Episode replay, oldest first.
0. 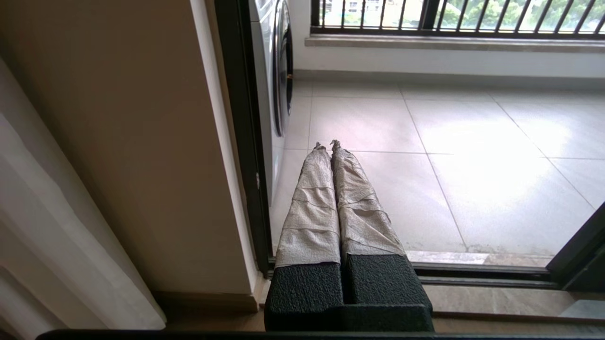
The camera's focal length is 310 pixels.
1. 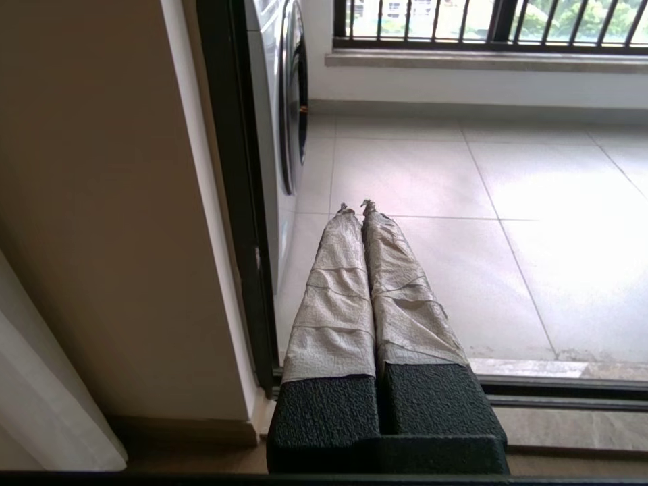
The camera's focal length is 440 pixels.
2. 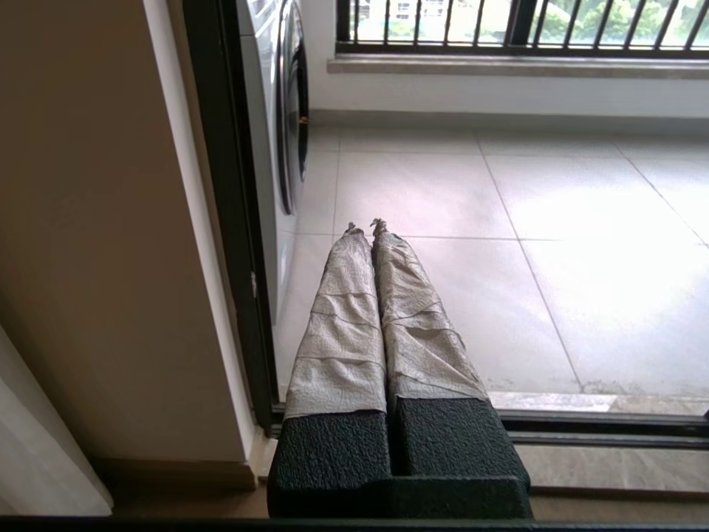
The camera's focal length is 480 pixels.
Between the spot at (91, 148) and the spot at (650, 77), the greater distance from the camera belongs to the spot at (650, 77).
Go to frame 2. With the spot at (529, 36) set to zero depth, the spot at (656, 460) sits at -1.434m.
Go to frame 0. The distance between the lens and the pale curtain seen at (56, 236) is 0.610m.
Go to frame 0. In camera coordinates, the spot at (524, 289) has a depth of 1.056m.
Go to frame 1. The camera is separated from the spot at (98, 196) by 0.577m.
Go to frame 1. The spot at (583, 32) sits 2.442m from the camera.
